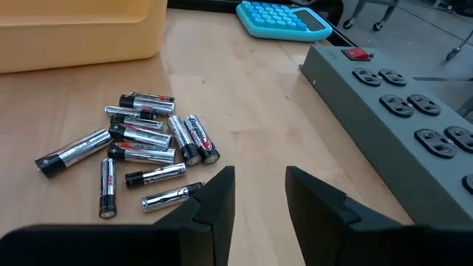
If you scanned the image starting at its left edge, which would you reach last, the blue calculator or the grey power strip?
the grey power strip
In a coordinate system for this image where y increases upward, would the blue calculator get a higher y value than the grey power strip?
yes
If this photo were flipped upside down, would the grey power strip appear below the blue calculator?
no
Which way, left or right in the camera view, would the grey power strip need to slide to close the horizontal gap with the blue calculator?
left
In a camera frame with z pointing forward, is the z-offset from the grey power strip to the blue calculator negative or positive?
positive
